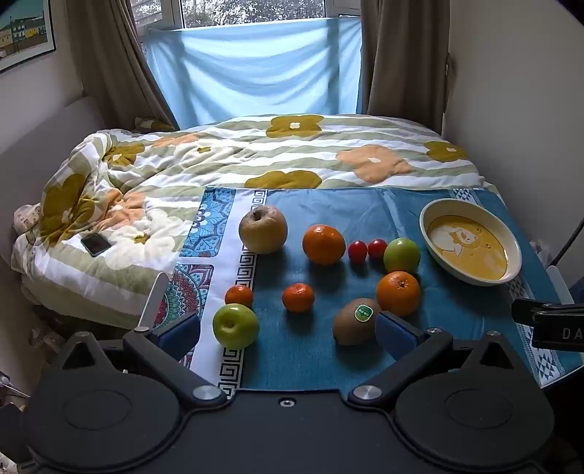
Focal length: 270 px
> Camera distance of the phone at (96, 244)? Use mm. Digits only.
755
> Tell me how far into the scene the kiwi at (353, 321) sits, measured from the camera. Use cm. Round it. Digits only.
29
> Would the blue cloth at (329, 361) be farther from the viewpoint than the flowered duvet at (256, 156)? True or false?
false
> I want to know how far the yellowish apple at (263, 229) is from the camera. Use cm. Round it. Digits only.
38
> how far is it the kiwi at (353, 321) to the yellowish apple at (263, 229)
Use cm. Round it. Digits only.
18
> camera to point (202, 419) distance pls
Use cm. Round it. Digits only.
5
